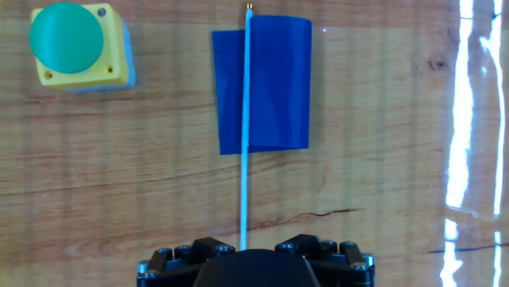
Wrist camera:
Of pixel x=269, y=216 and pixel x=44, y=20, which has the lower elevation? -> Pixel x=269, y=216
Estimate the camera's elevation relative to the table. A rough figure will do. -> 41cm
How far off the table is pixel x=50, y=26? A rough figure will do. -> 8cm
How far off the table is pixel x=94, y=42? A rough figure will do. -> 8cm
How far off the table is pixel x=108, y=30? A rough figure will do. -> 7cm
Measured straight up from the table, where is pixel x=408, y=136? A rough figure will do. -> 0cm
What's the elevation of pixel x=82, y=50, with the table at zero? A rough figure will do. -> 8cm
